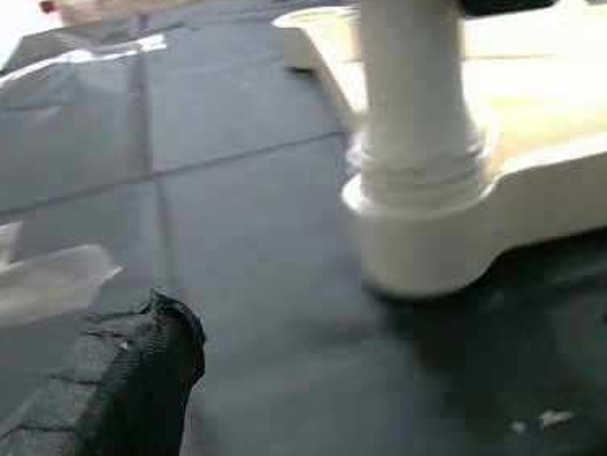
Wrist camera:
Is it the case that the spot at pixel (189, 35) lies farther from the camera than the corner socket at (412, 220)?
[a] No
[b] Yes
b
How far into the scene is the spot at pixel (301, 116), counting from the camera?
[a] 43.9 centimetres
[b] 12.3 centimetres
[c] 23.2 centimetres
a
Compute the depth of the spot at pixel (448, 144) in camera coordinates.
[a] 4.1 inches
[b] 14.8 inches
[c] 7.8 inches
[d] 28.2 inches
c
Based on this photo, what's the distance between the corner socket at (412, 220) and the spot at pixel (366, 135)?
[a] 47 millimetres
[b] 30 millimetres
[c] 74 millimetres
b
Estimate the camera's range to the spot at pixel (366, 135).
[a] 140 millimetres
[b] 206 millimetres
b
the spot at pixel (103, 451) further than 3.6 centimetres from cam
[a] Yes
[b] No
a
